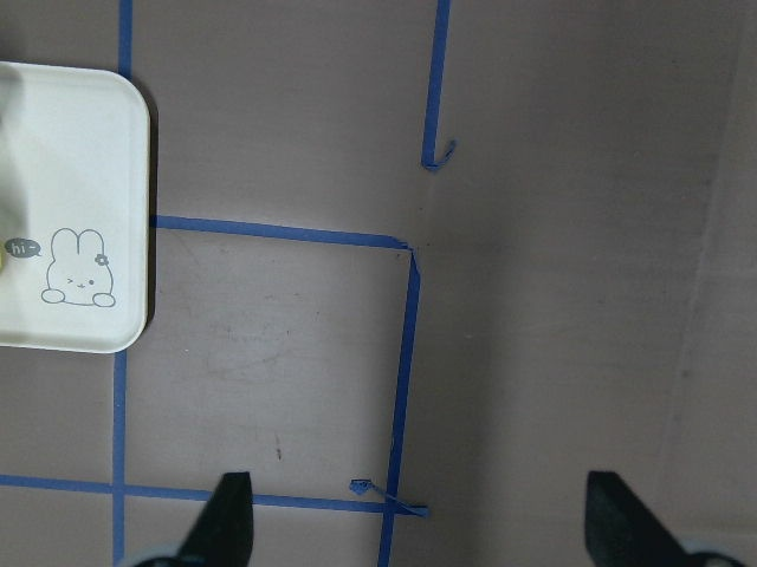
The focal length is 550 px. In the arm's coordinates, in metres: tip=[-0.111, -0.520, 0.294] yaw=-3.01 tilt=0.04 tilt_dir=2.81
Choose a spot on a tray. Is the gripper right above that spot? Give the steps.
Tray: pixel (75, 124)
Spot straight below the gripper: (386, 307)
Error right in the picture: about -0.240 m
Error up in the picture: about 0.152 m
Picture right, in the arm's axes = (cos(yaw), sin(yaw)) = (cos(-3.01), sin(-3.01)) = (-0.991, -0.131)
Picture up, in the arm's axes = (-sin(yaw), cos(yaw)) = (0.131, -0.991)
Move = error right * picture right + error up * picture up = -0.240 * (-0.991, -0.131) + 0.152 * (0.131, -0.991) = (0.258, -0.119) m
Target = tip + move = (-0.111, -0.520) + (0.258, -0.119) = (0.147, -0.639) m
Length of the move = sqrt(0.258^2 + (-0.119)^2) = 0.284 m
Lined up (within 0.02 m)? 0.284 >= 0.02, so no
